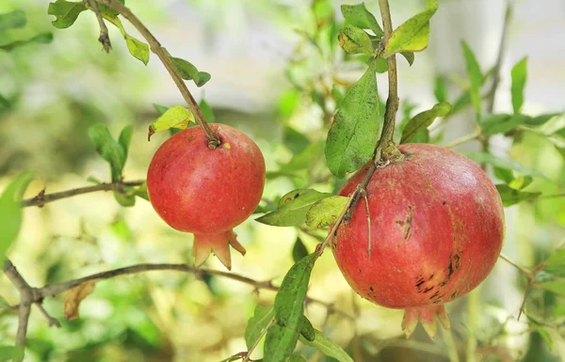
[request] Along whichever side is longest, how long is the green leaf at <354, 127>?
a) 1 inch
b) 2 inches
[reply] b
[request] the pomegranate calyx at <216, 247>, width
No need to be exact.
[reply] 1 inch
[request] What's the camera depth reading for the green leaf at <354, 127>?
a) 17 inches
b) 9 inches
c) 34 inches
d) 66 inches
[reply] a
